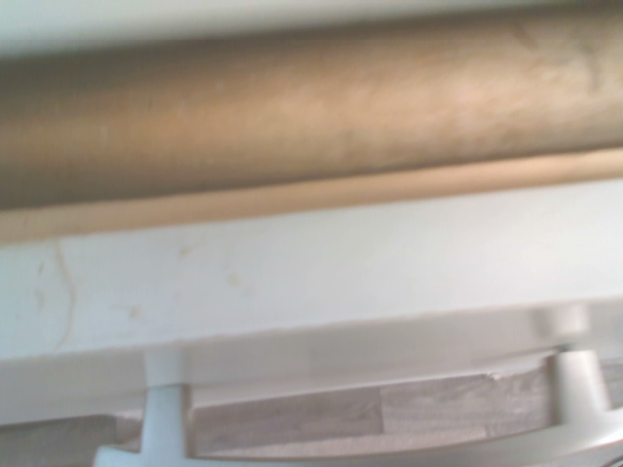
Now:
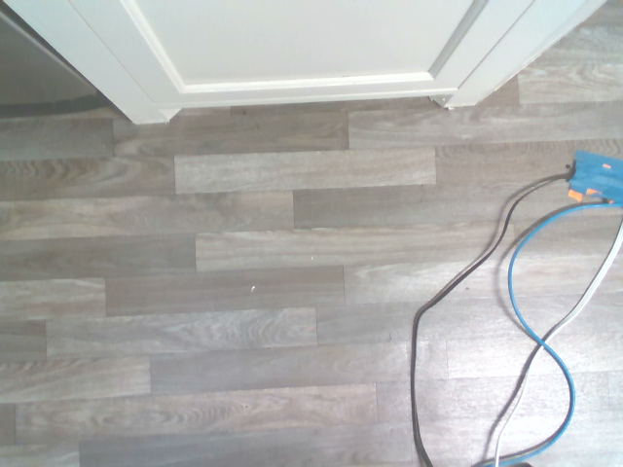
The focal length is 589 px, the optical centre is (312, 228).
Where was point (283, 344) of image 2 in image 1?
out of view
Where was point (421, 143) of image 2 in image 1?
[467, 421]
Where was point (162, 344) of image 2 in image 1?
out of view
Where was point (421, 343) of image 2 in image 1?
out of view
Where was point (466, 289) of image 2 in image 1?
out of view
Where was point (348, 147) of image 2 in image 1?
[382, 431]
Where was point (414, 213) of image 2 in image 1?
out of view
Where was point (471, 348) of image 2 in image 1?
out of view
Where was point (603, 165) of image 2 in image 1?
out of view
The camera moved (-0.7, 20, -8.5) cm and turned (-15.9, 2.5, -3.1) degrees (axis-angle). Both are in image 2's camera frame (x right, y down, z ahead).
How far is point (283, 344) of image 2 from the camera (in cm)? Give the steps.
Match in image 1: out of view, so can't triangulate
Estimated depth ≈ 99.2 cm
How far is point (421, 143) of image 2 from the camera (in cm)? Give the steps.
Match in image 1: (467, 421)
Lens distortion: small
Without the rotation = (467, 421) rotated by (15.9, -2.5, 3.1) degrees = (427, 257)
Parallax in y = 257 − 143 = 114 px
Pixels from centre = 257 − 228 = 29 px
Depth = (focal length × move down − pixels from centre × move ahead) / parallax = (589 × 20 − 29 × (-8.5)) / 114 = (11780 − (-246.5)) / 114 = 12026.5 / 114 = 105.5 cm
